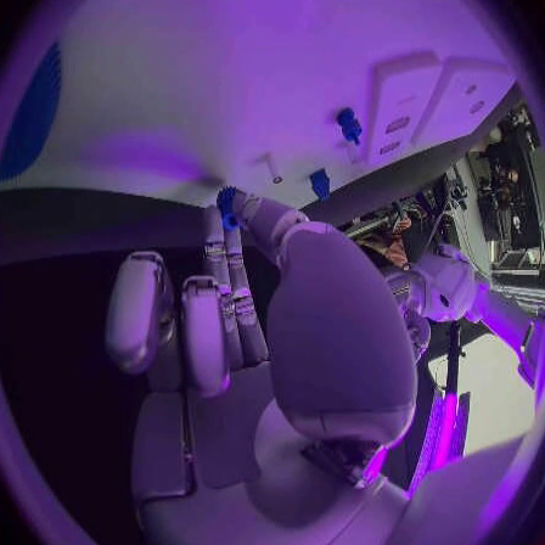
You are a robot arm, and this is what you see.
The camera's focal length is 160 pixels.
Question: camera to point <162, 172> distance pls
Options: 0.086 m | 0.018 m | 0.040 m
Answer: 0.086 m

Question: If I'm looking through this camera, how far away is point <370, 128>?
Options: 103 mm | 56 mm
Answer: 103 mm

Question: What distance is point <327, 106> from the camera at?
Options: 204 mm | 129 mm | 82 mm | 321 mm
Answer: 82 mm

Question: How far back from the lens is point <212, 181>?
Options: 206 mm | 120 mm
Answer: 120 mm

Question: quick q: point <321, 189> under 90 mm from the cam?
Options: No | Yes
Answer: No

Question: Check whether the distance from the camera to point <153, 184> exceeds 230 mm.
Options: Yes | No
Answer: No

